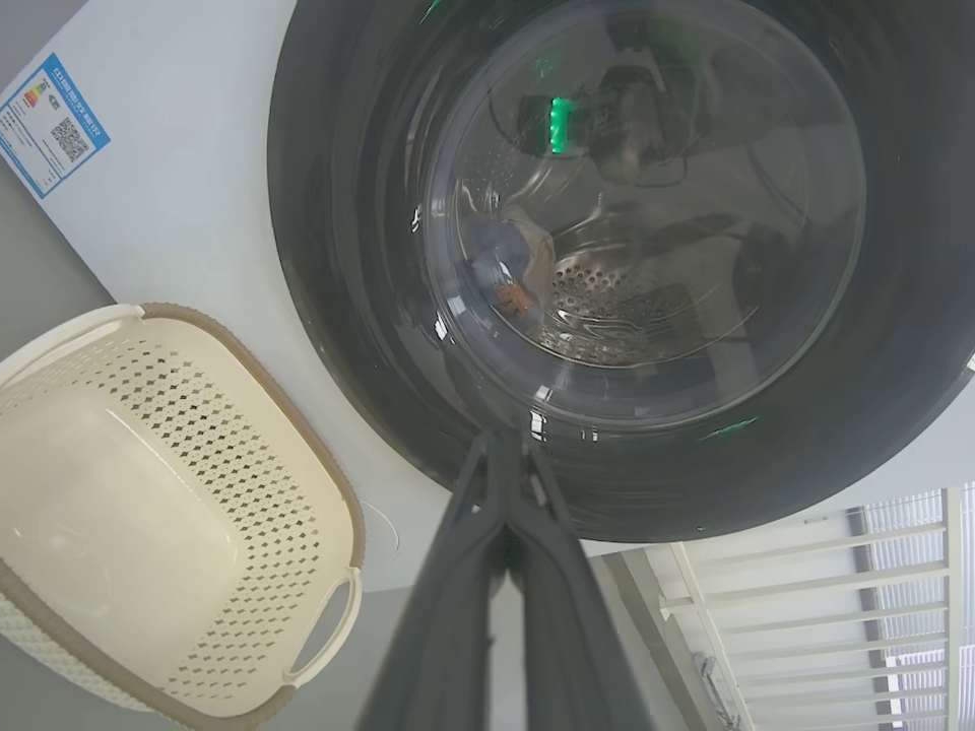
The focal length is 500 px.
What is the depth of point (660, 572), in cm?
172.0
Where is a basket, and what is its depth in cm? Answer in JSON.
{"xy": [134, 514], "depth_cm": 43.4}
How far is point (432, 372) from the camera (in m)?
0.392
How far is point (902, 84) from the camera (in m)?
0.261
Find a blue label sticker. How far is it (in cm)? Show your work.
Pixel: (48, 130)
Edge pixels: (17, 89), (80, 165)
Size in pixels = sqrt((80 - 17)^2 + (165 - 89)^2) = 99 px
Actual size ≈ 7.1 cm
Distance = focal length * actual size / size in pixels = 500 * 7.1 / 99 = 35.9 cm
